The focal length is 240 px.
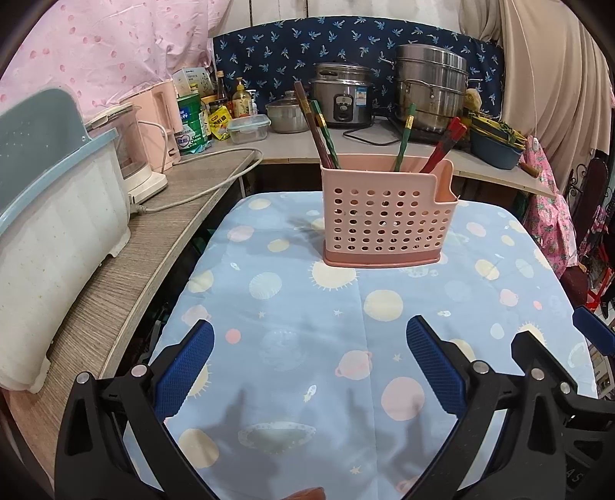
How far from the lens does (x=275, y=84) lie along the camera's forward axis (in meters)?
0.951

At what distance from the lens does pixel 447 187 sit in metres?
0.291

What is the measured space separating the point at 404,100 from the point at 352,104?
191mm

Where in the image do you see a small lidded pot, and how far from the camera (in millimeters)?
(286,115), 727 millimeters

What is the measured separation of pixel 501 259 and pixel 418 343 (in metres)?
0.375

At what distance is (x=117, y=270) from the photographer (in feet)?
0.850

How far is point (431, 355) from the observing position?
0.076m

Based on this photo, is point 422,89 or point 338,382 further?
point 422,89

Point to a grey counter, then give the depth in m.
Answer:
(368, 132), 0.765 m

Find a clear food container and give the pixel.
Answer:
(248, 129)

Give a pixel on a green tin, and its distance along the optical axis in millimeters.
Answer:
(190, 119), 598 millimeters

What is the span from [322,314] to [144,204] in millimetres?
411

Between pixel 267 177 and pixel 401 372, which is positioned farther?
pixel 267 177

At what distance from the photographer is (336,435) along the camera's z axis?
17.1cm

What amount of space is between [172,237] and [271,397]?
25.6 centimetres

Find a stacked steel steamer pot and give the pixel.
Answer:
[430, 84]

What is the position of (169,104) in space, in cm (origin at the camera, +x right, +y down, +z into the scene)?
(-34.6, -35.9, 43.1)

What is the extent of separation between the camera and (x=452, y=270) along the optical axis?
0.314 m

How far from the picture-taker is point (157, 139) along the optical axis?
1.558ft

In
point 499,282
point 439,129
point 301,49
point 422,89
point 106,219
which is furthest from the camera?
point 301,49

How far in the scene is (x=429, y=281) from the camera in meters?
0.303

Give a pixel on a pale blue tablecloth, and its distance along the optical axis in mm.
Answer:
(292, 308), 288 mm

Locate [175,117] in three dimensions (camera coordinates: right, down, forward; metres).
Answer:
(-0.335, -0.332, 0.459)
